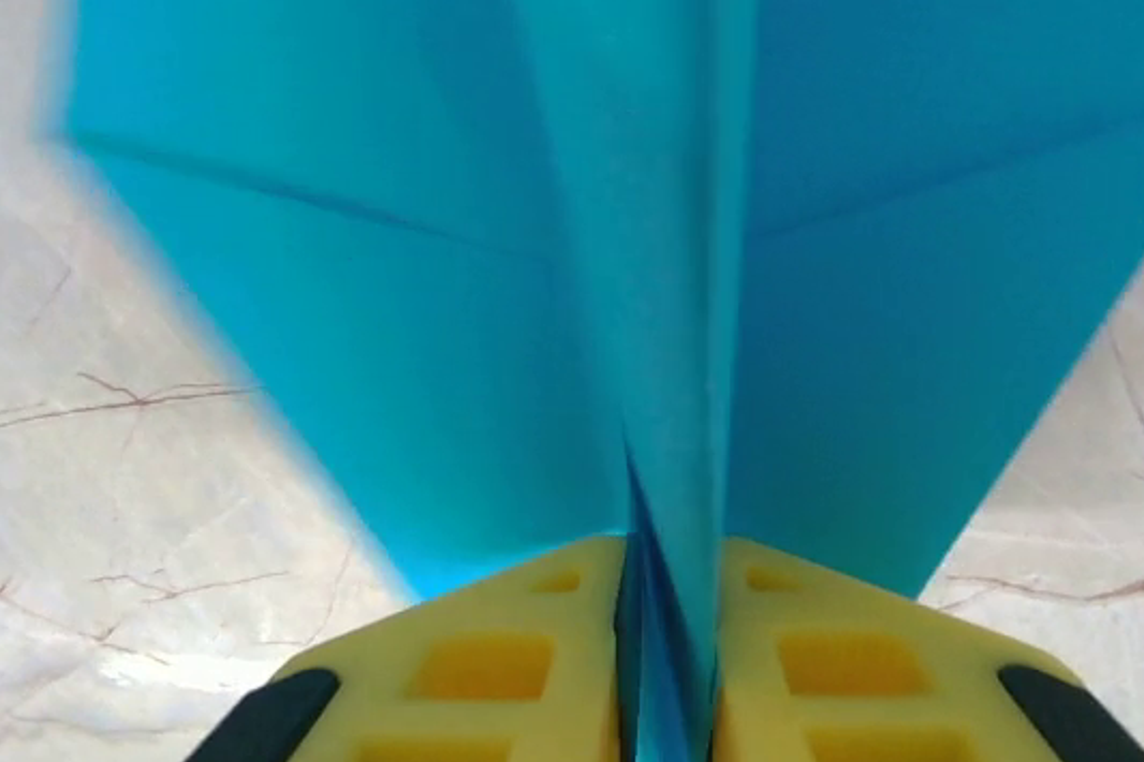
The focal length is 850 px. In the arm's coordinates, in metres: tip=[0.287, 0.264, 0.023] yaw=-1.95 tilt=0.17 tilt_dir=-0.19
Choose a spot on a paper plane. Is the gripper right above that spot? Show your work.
Paper plane: pixel (662, 129)
Going straight down, the gripper lands at: (666, 522)
Error right in the image ≈ 0.000 m
Error up in the image ≈ 0.048 m
Image right, in the arm's axes = (cos(yaw), sin(yaw)) = (cos(-1.95), sin(-1.95)) = (-0.370, -0.929)
Image up, in the arm's axes = (-sin(yaw), cos(yaw)) = (0.929, -0.370)
Move = error right × image right + error up × image up = 0.000 × (-0.370, -0.929) + 0.048 × (0.929, -0.370) = (0.045, -0.018) m
Goal = tip + move = (0.287, 0.264) + (0.045, -0.018) = (0.332, 0.246) m
Distance to move = √(0.045² + (-0.018)²) = 0.048 m
Lined up (within 0.02 m)? 0.048 ≥ 0.02, so no
